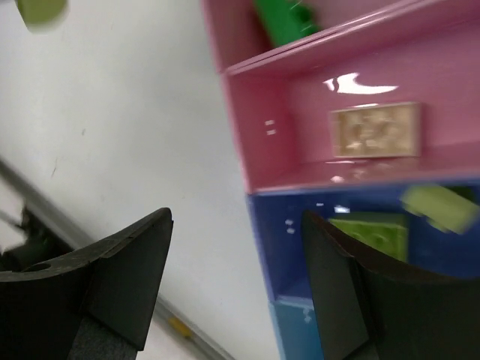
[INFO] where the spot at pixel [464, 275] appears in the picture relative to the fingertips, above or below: below
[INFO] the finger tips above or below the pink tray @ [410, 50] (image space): below
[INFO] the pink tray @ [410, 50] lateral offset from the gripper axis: 105 mm to the right
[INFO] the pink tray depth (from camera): 178 mm
